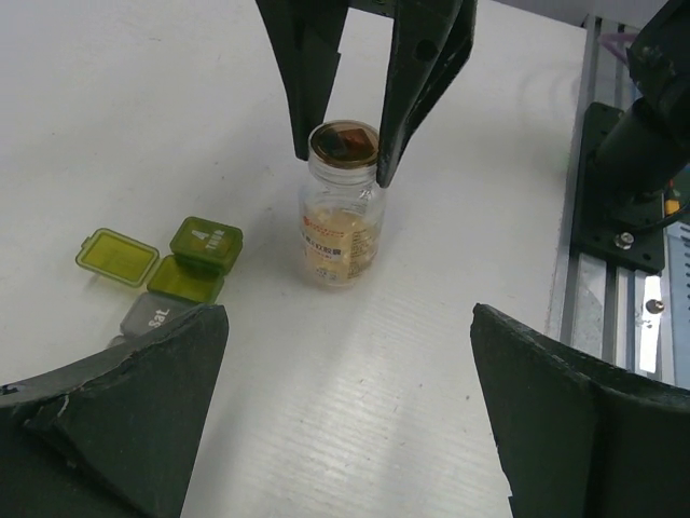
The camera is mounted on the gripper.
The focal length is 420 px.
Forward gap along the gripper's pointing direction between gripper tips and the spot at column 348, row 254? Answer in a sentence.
In the pointing direction, the distance still to close between the jaws and the spot at column 348, row 254 is 8.6 cm.

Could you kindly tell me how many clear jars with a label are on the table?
There is one clear jar with a label.

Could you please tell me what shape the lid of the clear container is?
The lid is round.

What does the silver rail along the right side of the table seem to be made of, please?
Metal, perhaps aluminium

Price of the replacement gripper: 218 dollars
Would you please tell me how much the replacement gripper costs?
The replacement gripper costs 218 dollars.

